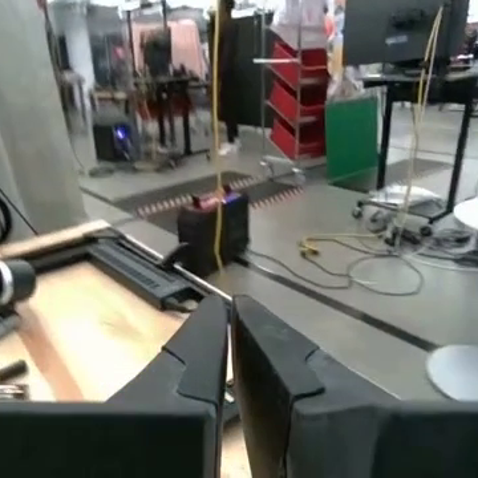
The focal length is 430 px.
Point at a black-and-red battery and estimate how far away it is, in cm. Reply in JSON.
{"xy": [197, 214], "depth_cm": 233.7}
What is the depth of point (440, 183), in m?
3.48
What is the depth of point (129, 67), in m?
5.16
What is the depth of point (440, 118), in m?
4.63
